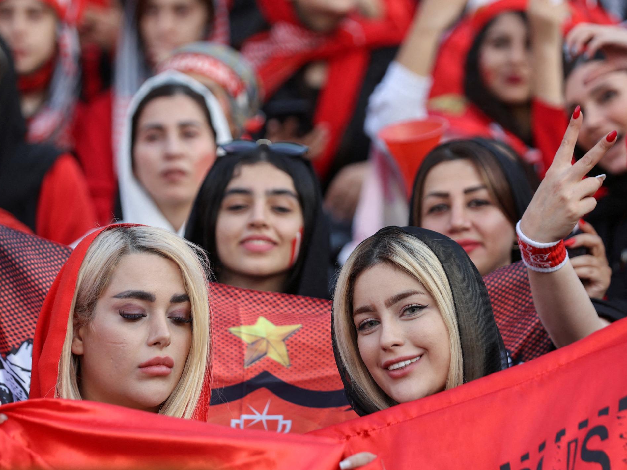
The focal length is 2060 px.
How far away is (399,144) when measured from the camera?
966 centimetres

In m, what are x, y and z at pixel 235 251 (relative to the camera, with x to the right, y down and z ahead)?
(-0.31, 0.06, 8.10)

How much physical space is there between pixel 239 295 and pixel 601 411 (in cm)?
259

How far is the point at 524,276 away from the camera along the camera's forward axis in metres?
7.01

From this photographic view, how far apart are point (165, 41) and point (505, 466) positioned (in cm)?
795

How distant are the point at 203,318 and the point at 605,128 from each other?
3180mm

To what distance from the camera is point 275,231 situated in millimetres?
8165

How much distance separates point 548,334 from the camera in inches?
246

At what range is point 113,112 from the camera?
12470 millimetres

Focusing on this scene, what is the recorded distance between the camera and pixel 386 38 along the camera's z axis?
1258 cm

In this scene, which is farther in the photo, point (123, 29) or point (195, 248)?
point (123, 29)

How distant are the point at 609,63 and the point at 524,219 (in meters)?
3.09

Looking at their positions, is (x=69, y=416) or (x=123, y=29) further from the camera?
(x=123, y=29)

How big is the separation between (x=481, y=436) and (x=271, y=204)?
3.30 m

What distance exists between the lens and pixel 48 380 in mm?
5572

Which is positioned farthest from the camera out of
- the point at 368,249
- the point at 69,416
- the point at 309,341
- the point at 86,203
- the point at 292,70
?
the point at 292,70

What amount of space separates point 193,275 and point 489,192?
84.1 inches

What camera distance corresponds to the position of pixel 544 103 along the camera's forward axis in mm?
10278

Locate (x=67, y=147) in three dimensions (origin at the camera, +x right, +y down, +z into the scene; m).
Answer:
(-1.42, -0.50, 11.92)

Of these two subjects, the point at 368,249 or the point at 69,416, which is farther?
the point at 368,249

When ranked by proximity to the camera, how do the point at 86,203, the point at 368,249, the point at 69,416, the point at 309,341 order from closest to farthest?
the point at 69,416 → the point at 368,249 → the point at 309,341 → the point at 86,203

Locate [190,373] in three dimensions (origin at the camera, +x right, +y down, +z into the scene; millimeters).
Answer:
(-344, 386, 5774)

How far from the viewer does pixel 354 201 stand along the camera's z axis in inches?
425
